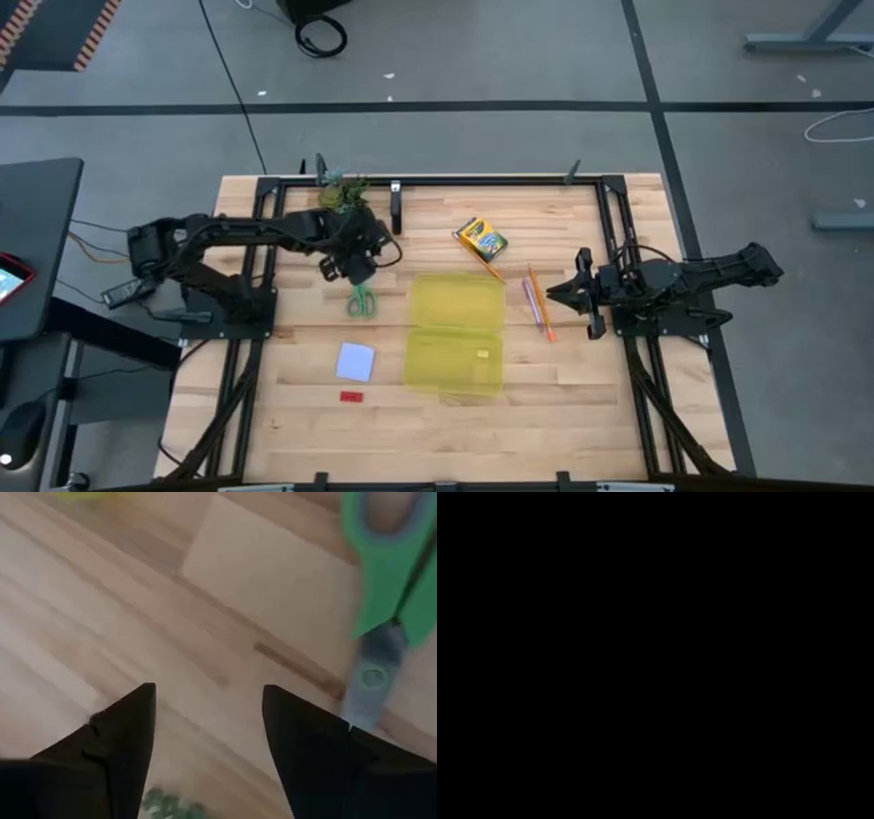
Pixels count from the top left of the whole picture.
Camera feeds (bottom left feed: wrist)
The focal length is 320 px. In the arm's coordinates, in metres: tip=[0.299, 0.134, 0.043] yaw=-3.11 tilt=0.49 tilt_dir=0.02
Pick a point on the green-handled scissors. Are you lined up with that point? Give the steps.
Green-handled scissors: at (405, 575)
Spot straight below the gripper: (261, 651)
Offset right in the picture ≈ 0.052 m
Offset up in the picture ≈ 0.040 m
Picture right, in the arm's axes = (cos(yaw), sin(yaw)) = (cos(-3.11), sin(-3.11)) = (-1.000, -0.032)
Picture up, in the arm's axes = (-sin(yaw), cos(yaw)) = (0.032, -1.000)
Move = offset right × picture right + offset up × picture up = 0.052 × (-1.000, -0.032) + 0.040 × (0.032, -1.000) = (-0.051, -0.042) m
New position = tip + move = (0.299, 0.134) + (-0.051, -0.042) = (0.248, 0.092) m
Length of the move = √((-0.051)² + (-0.042)²) = 0.066 m
Lined up (within 0.02 m)? 0.066 ≥ 0.02, so no
